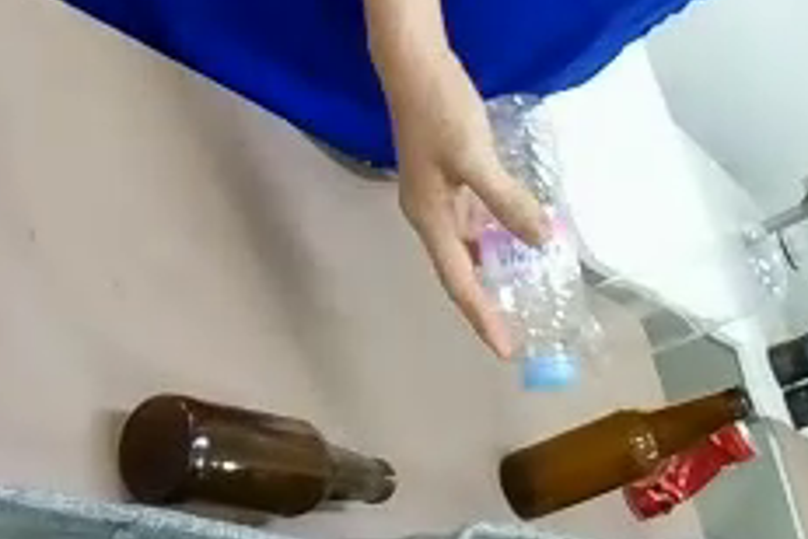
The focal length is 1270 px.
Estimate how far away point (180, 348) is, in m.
0.683
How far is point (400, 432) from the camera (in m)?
0.842
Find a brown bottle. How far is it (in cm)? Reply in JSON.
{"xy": [187, 449], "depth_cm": 58.7}
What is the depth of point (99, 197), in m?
0.676
